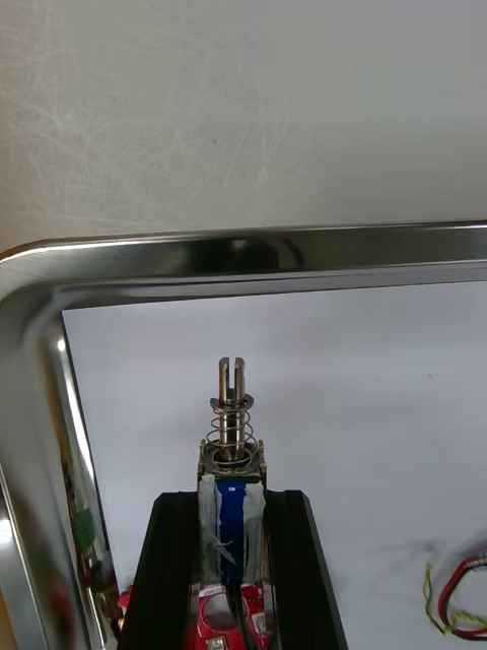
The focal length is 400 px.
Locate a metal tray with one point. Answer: (254, 251)
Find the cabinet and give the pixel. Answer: I can't see the cabinet here.
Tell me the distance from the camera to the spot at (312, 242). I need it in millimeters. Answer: ~104 millimetres
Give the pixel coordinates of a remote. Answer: I don't see a remote.
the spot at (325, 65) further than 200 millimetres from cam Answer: No
